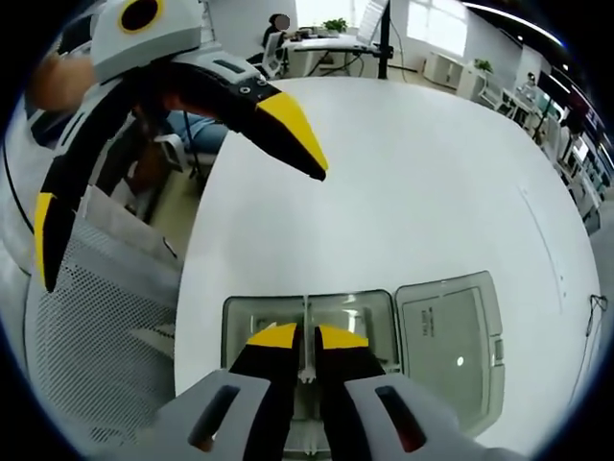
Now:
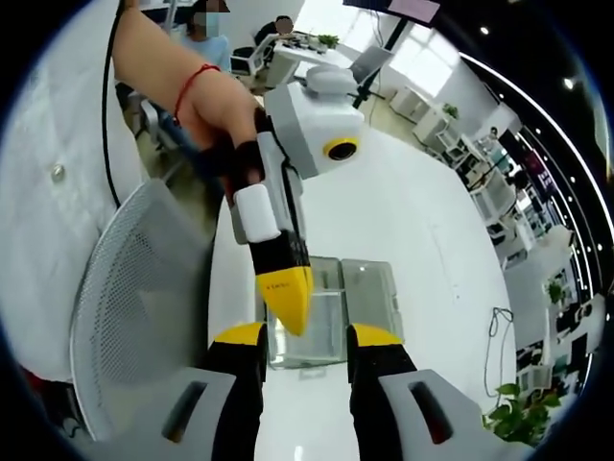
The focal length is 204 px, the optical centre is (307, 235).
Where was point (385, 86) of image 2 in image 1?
[411, 58]
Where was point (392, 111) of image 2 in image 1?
[429, 82]
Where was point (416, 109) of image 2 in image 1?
[451, 74]
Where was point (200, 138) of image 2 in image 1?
moved
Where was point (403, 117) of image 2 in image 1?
[441, 86]
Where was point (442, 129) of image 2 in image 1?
[483, 86]
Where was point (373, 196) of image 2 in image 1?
[437, 158]
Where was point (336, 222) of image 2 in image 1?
[384, 208]
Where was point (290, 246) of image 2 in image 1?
moved
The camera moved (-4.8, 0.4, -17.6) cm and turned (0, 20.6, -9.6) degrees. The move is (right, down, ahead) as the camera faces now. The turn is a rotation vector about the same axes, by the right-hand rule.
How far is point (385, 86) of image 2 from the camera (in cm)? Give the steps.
Match in image 1: (411, 58)
Lens distortion: too large to triangulate
Depth by eye ≈ 355.7 cm
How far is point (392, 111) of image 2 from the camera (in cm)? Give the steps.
Match in image 1: (429, 82)
Lens distortion: too large to triangulate
Depth by eye ≈ 359.9 cm
